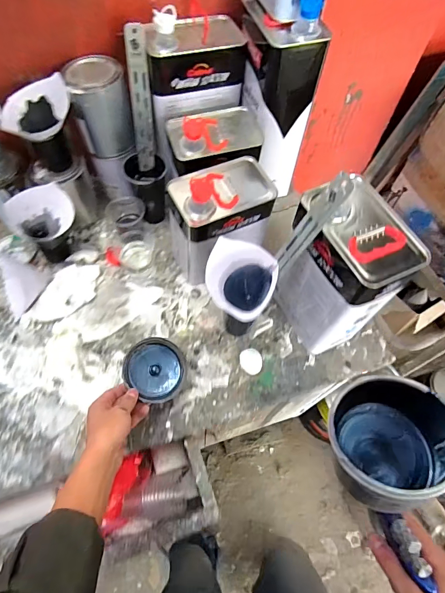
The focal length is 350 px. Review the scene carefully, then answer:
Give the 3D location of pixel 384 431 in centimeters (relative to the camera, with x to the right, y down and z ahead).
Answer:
(15.5, 12.9, 34.0)

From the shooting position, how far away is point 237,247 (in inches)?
22.03

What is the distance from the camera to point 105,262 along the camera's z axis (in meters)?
0.739

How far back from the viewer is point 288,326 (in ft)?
2.240

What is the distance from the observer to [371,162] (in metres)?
0.969

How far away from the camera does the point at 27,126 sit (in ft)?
2.038

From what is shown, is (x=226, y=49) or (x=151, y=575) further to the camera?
(x=151, y=575)

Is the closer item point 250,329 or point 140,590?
point 250,329

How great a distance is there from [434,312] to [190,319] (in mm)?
983

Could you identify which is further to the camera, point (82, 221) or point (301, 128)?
point (82, 221)

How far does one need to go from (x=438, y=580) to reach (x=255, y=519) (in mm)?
1037

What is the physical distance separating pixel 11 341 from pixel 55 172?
328 millimetres

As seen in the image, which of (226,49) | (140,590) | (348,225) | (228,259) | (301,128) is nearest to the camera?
(348,225)

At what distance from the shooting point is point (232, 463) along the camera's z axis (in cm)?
129.8

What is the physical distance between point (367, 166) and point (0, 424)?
1.027 metres

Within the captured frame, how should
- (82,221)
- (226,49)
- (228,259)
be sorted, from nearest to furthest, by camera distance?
(228,259) → (226,49) → (82,221)

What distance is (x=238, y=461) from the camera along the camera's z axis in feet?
4.263

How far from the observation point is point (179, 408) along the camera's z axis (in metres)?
0.604

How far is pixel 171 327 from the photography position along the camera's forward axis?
0.673 meters

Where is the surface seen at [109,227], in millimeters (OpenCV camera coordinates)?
(-252, -152, 779)

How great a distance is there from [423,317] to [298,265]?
89.8 cm

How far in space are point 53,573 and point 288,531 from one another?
1155mm

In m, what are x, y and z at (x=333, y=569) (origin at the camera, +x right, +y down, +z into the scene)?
(0.374, 0.927, 1.174)
